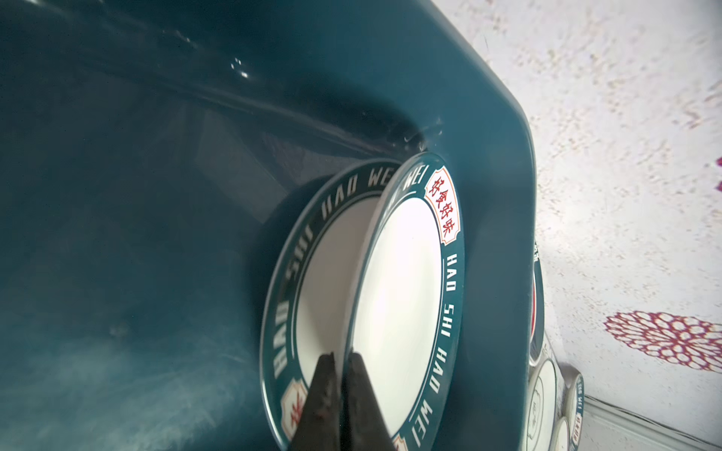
the spot at pixel 440,423 distance from the teal-rimmed lettered plate seen at 402,297: 11.8 centimeters
the teal-rimmed lettered plate seen at 402,297-the spot at pixel 370,329 closer to camera: the spot at pixel 370,329
camera-to-spot at pixel 93,338 distance: 9.2 centimeters
3D distance between the spot at pixel 151,397 and the spot at pixel 543,107: 36.8 centimeters
more distant of the spot at pixel 151,397 / the spot at pixel 440,423: the spot at pixel 440,423
straight-line distance the spot at pixel 370,329 to the spot at pixel 603,56: 27.9 centimeters
distance from camera to the spot at pixel 543,107: 25.4 centimeters
